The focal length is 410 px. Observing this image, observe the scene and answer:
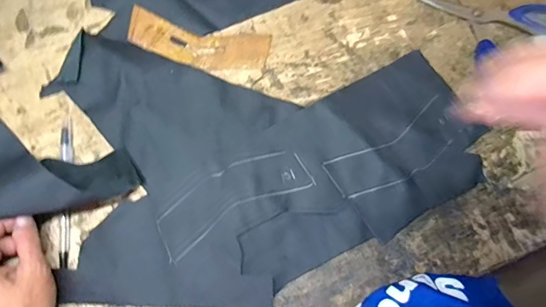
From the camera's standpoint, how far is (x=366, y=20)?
44.8 cm

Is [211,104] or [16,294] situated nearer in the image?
[16,294]

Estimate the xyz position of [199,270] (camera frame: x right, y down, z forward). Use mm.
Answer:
(-66, 105, 367)

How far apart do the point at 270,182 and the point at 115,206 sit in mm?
147

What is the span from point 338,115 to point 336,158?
43 millimetres

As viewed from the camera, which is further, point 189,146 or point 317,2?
point 317,2

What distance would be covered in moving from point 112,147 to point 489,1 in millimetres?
421

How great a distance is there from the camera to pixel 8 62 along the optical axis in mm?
402

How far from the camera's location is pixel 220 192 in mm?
387

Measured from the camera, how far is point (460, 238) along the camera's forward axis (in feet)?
1.31

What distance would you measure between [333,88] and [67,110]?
267 mm

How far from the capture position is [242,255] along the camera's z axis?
1.209ft

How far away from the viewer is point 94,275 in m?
0.36

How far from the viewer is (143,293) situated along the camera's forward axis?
0.36 meters

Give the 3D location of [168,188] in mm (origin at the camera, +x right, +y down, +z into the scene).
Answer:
(-99, 34, 385)

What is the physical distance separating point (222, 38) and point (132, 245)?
0.22m

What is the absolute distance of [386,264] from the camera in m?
0.39

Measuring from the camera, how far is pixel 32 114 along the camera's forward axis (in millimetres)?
393

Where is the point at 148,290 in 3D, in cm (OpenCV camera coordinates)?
(-11.0, 12.1, 36.0)

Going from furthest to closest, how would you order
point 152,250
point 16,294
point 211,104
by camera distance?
point 211,104 → point 152,250 → point 16,294

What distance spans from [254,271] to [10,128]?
27.5 centimetres

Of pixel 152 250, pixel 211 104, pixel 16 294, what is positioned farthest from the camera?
pixel 211 104

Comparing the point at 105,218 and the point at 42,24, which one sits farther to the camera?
the point at 42,24
